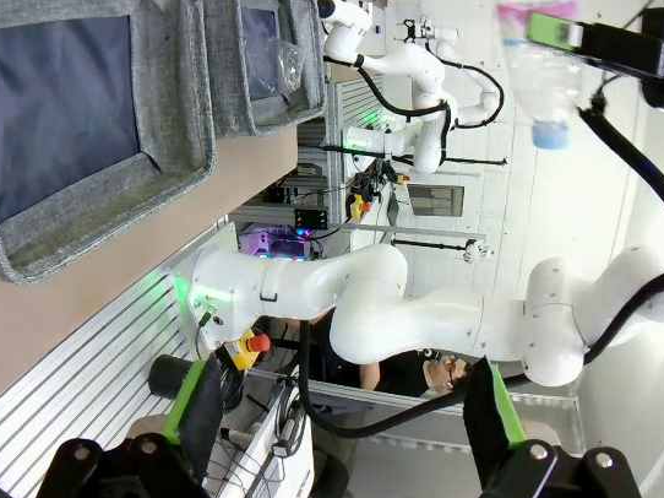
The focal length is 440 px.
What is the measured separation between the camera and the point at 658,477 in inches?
71.02

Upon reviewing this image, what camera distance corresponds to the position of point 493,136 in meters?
3.11

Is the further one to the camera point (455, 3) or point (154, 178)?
point (455, 3)

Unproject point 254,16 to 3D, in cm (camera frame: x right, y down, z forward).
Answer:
(-12.4, -37.8, 64.8)

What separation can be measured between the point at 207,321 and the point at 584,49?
769 mm

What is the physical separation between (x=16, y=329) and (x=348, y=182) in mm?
1699

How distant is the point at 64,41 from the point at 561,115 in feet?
1.41

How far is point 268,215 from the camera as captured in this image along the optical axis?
2.02 metres

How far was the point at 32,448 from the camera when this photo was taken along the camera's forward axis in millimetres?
460

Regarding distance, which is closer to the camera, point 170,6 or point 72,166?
point 72,166

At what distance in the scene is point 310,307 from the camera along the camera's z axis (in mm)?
782

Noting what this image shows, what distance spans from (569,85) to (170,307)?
72.0 centimetres

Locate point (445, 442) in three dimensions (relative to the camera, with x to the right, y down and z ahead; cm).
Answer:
(87.9, 147.6, 312.8)

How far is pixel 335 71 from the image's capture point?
1.71m

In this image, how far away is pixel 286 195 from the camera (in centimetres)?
242.1

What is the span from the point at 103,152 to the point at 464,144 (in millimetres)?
3141

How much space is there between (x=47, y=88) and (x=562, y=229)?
3613 millimetres

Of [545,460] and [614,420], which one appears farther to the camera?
[614,420]

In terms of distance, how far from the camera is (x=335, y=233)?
2.05 meters

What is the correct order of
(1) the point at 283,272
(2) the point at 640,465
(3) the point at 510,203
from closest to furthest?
(1) the point at 283,272 < (2) the point at 640,465 < (3) the point at 510,203

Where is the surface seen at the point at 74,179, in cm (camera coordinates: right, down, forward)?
(-24.1, -6.7, 36.6)

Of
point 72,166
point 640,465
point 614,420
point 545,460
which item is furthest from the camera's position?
point 614,420

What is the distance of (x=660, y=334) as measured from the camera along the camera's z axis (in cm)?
221.3
